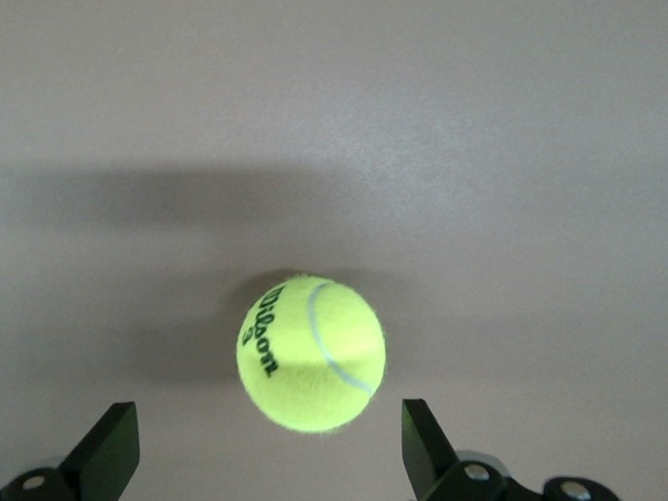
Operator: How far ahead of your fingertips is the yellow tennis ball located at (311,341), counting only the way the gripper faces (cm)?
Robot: 2.1
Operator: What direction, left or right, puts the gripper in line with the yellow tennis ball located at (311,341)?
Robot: right
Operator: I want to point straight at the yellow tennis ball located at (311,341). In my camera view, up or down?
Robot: up
